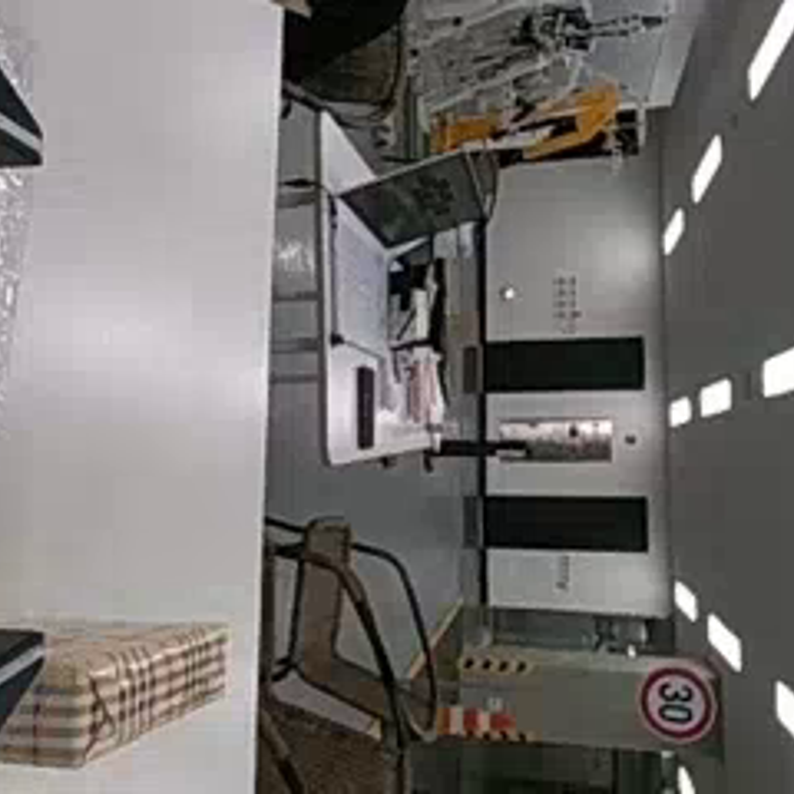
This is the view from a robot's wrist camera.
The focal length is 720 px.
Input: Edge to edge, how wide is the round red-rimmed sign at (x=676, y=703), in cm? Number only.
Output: 44.3
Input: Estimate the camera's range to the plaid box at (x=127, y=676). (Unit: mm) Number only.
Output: 237
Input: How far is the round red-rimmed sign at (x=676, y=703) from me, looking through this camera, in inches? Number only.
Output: 171.7
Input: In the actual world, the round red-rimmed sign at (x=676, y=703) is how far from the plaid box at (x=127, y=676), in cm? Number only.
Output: 489.3
